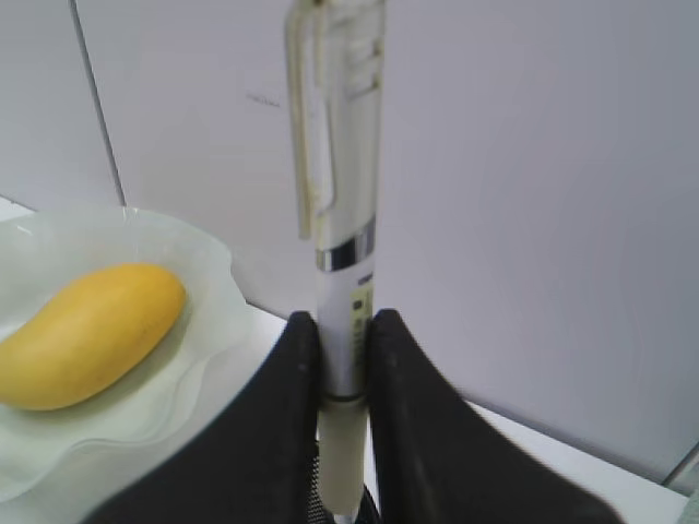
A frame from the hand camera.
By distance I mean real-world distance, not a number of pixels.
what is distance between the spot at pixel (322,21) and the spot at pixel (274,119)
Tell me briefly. The distance is about 206 millimetres.
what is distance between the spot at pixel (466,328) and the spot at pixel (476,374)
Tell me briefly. The distance is about 37 millimetres.
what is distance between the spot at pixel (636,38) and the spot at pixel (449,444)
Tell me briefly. The distance is about 176 millimetres.
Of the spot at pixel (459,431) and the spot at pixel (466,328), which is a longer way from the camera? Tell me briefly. The spot at pixel (466,328) lies farther out.
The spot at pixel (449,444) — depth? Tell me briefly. The spot at pixel (449,444) sits about 71 millimetres away.
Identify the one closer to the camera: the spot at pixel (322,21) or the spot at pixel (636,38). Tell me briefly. The spot at pixel (322,21).
